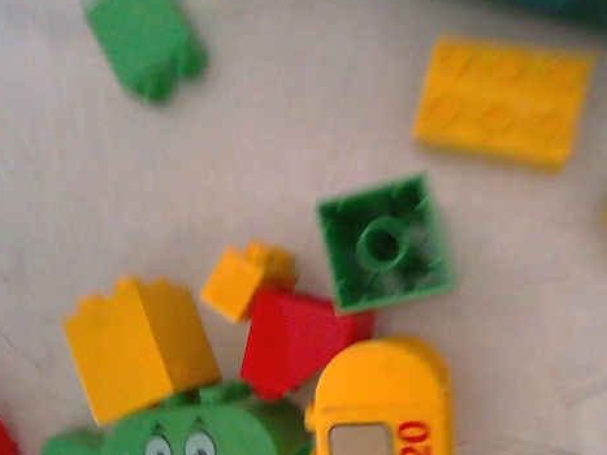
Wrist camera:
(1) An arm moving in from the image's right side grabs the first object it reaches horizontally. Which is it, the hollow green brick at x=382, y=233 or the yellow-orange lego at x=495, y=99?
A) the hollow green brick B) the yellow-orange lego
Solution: B
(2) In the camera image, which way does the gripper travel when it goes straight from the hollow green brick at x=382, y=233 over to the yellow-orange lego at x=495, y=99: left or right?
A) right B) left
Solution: A
